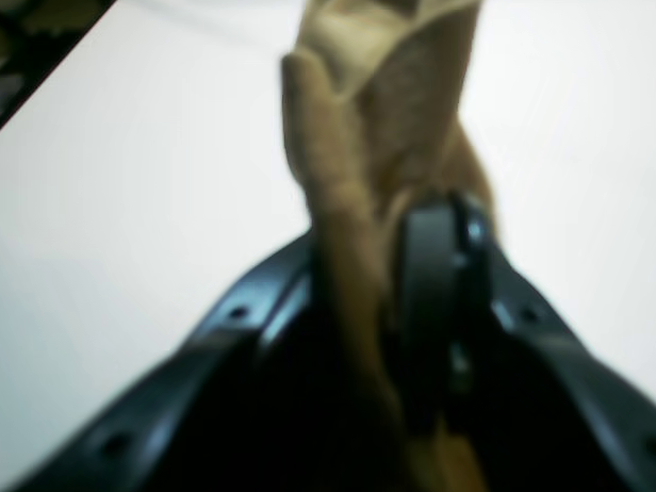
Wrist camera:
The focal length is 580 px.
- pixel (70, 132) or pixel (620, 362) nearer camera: Pixel (620, 362).
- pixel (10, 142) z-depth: 52.8 cm.
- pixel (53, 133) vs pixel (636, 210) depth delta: 20.2 cm.
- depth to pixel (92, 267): 39.0 cm.
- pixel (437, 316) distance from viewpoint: 9.4 cm.
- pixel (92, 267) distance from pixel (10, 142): 21.0 cm.
